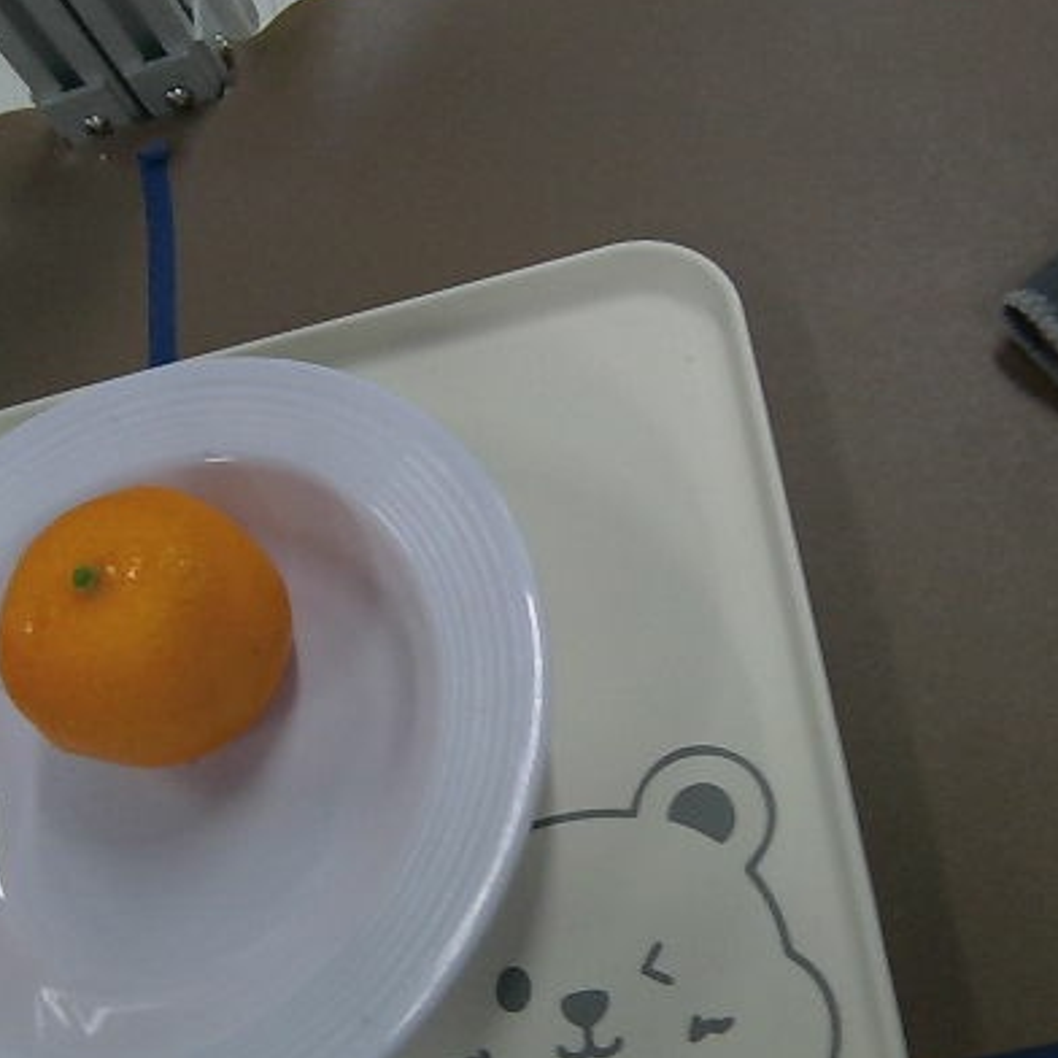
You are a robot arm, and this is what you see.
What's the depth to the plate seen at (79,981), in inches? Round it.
12 in

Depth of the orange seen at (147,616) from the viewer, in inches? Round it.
11 in

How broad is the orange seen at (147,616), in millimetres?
67 mm

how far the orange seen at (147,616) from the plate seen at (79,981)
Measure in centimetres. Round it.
9 cm

